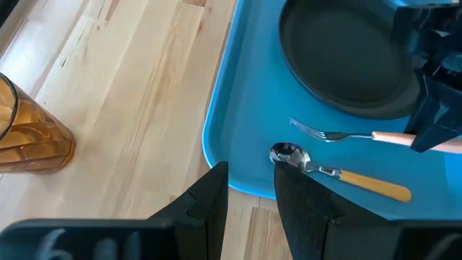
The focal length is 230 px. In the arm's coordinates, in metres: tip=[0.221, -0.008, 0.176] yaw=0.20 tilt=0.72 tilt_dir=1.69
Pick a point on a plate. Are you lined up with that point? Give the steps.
Plate: pixel (339, 65)
Going straight down, the gripper lands at: (231, 204)
Offset right in the image ≈ 0.169 m
Offset up in the image ≈ 0.208 m
Image right, in the arm's axes = (cos(yaw), sin(yaw)) = (cos(0.20), sin(0.20)) = (0.980, 0.199)
Image up, in the arm's axes = (-sin(yaw), cos(yaw)) = (-0.199, 0.980)
Move = offset right * image right + offset up * image up = 0.169 * (0.980, 0.199) + 0.208 * (-0.199, 0.980) = (0.124, 0.237) m
New position = tip + move = (0.221, -0.008) + (0.124, 0.237) = (0.345, 0.229) m
Distance to move = sqrt(0.124^2 + 0.237^2) = 0.267 m
Lined up (within 0.02 m)? 0.267 >= 0.02, so no
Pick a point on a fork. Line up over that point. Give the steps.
Fork: pixel (339, 135)
Going straight down, the gripper lands at: (231, 204)
Offset right in the image ≈ 0.151 m
Offset up in the image ≈ 0.093 m
Image right, in the arm's axes = (cos(yaw), sin(yaw)) = (cos(0.20), sin(0.20)) = (0.980, 0.199)
Image up, in the arm's axes = (-sin(yaw), cos(yaw)) = (-0.199, 0.980)
Move = offset right * image right + offset up * image up = 0.151 * (0.980, 0.199) + 0.093 * (-0.199, 0.980) = (0.129, 0.121) m
New position = tip + move = (0.221, -0.008) + (0.129, 0.121) = (0.350, 0.113) m
Distance to move = sqrt(0.129^2 + 0.121^2) = 0.177 m
Lined up already (within 0.02 m)? 0.177 >= 0.02, so no
